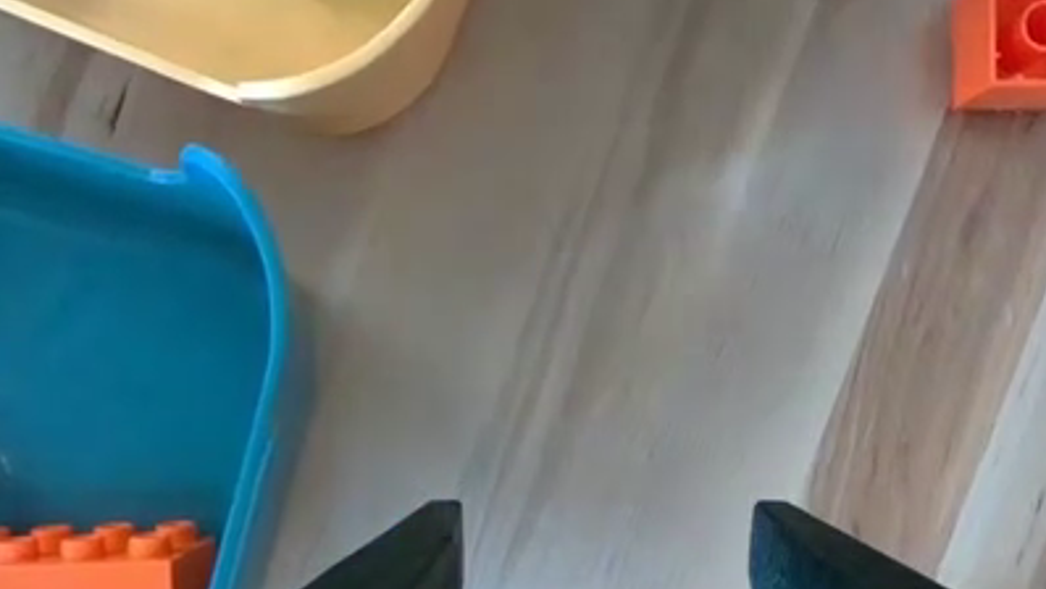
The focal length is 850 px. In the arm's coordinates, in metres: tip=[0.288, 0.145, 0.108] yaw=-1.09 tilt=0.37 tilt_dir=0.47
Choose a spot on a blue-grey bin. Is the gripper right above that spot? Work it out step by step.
Blue-grey bin: at (40, 390)
Where the gripper would land: (580, 477)
Offset right in the picture ≈ -0.145 m
Offset up in the picture ≈ 0.024 m
Picture right, in the arm's axes = (cos(yaw), sin(yaw)) = (cos(-1.09), sin(-1.09)) = (0.462, -0.887)
Picture up, in the arm's axes = (-sin(yaw), cos(yaw)) = (0.887, 0.462)
Move = offset right * picture right + offset up * picture up = -0.145 * (0.462, -0.887) + 0.024 * (0.887, 0.462) = (-0.046, 0.140) m
Goal = tip + move = (0.288, 0.145) + (-0.046, 0.140) = (0.242, 0.285) m
Distance to move = sqrt((-0.046)^2 + 0.140^2) = 0.147 m
Lined up (within 0.02 m)? 0.147 >= 0.02, so no
